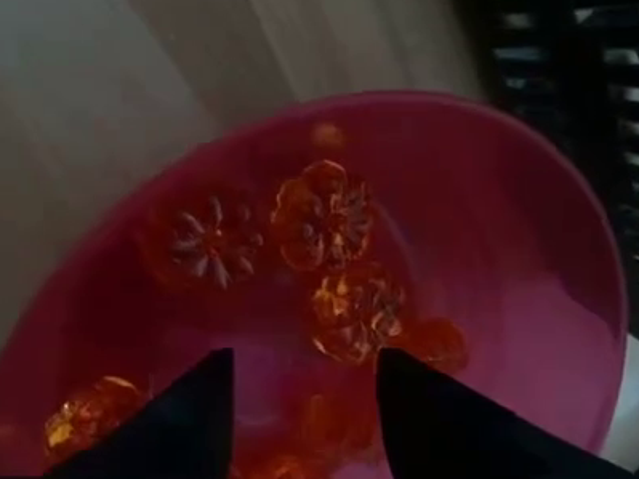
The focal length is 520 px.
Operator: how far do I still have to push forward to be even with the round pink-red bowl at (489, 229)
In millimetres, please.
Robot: ~10 millimetres.
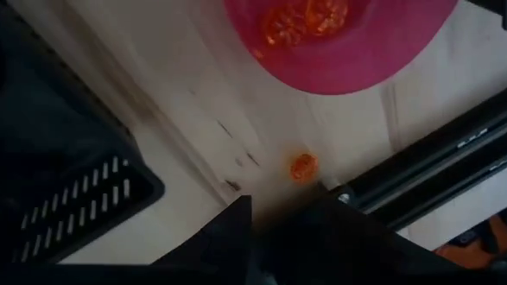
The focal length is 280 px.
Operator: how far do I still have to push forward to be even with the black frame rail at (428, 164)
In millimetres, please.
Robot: ~118 millimetres.
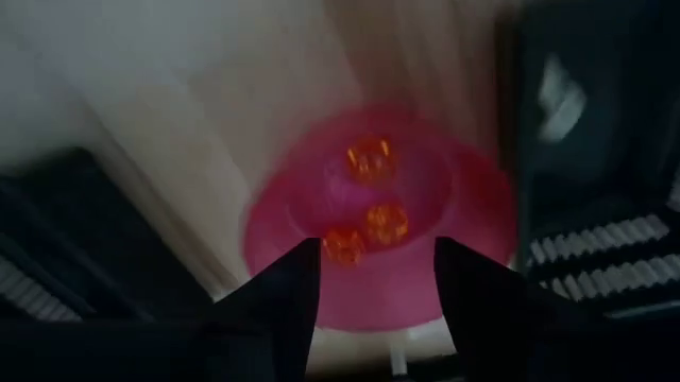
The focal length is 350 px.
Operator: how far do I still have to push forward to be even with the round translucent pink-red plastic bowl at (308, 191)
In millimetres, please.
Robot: ~72 millimetres.
